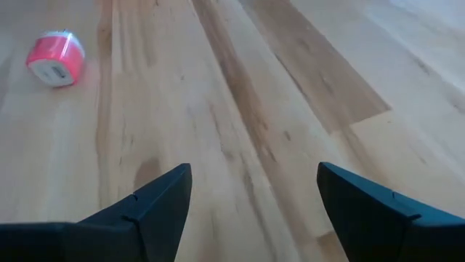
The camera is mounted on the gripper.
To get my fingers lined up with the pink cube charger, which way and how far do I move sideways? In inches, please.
Left by 5.9 inches

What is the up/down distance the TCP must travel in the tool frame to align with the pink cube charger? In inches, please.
Up by 1.9 inches

